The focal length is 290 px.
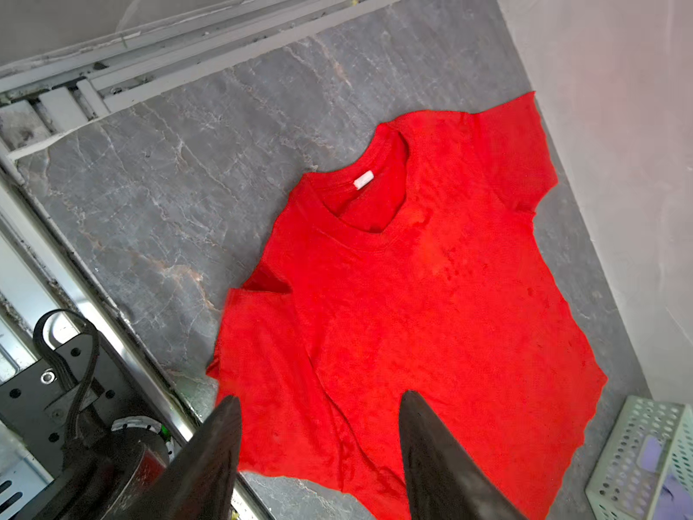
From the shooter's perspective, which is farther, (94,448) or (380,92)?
(380,92)

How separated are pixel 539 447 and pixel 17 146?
2.369ft

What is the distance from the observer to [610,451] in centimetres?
59.1

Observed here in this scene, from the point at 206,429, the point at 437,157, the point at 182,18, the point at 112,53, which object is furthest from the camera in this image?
the point at 437,157

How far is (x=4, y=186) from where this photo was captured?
19.5 centimetres

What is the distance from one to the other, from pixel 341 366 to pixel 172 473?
0.904 ft

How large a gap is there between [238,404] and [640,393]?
2.943ft

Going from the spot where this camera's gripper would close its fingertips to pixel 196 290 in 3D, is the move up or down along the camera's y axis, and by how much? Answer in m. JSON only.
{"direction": "up", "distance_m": 0.022}

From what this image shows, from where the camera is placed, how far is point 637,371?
67.6 cm

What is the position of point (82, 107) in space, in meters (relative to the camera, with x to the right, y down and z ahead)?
(-0.227, -0.122, 0.226)

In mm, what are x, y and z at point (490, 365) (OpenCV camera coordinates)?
(205, 142, 446)

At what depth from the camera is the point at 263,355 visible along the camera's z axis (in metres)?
0.28

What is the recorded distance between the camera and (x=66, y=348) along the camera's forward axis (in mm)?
205

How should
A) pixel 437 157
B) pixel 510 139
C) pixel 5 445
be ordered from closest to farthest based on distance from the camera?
1. pixel 5 445
2. pixel 437 157
3. pixel 510 139

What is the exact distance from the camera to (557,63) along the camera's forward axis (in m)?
0.54

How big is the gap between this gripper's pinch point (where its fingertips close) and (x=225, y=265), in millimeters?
212

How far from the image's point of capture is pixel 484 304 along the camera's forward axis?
0.45 m

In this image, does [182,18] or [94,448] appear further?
[182,18]

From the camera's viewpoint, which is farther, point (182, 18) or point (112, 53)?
point (182, 18)

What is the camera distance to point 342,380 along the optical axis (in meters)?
0.33

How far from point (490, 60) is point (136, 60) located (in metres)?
0.51

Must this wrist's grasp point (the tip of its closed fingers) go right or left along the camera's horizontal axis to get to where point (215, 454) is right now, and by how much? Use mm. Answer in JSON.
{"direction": "left", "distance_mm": 24}

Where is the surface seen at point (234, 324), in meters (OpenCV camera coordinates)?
(-0.108, 0.057, 0.271)

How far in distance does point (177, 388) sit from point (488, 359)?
0.41m

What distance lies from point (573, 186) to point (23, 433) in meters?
0.82

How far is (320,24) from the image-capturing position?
34.2 centimetres

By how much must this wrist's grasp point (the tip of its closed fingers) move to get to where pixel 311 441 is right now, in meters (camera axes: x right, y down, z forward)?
(-0.029, 0.126, 0.208)
